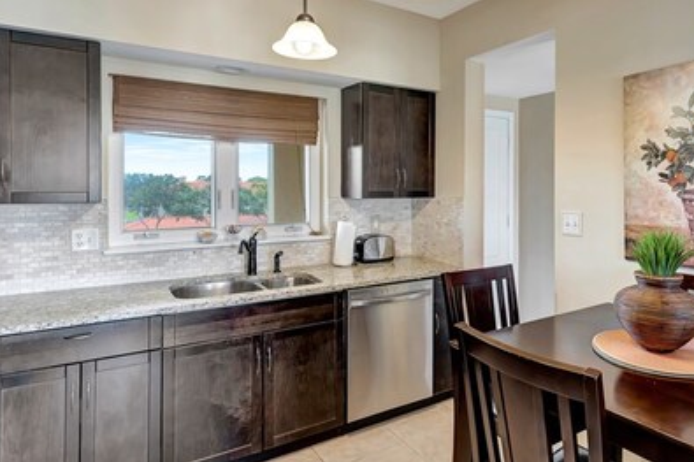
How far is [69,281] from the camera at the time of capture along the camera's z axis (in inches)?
106

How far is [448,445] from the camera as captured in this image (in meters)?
2.64

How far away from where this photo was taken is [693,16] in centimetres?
181

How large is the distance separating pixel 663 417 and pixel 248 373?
76.6 inches

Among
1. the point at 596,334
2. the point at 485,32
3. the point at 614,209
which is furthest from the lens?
the point at 485,32

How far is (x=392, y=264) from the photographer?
11.0 ft

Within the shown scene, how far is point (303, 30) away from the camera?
200cm

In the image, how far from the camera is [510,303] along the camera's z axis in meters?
2.15

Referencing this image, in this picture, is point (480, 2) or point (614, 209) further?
point (480, 2)

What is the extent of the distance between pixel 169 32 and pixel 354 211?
5.41 ft

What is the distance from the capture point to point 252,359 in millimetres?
2506

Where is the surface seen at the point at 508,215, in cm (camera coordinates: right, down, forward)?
(176, -18, 476)

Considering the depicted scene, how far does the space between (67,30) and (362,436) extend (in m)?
2.63

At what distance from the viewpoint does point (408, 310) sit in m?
2.90

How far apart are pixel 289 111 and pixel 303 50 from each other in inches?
45.2

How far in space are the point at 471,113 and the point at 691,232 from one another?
1702 millimetres

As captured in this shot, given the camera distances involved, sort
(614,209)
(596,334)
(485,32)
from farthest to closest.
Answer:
(485,32) > (614,209) > (596,334)

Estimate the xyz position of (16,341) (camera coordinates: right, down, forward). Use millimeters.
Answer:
(-1308, 436, 2089)

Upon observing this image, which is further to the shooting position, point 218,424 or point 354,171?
point 354,171

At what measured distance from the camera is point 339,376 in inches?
108

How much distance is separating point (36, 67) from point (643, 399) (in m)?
2.79

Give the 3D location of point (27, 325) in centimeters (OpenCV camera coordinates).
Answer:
(-127, 37, 208)

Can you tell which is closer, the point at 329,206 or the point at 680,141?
the point at 680,141
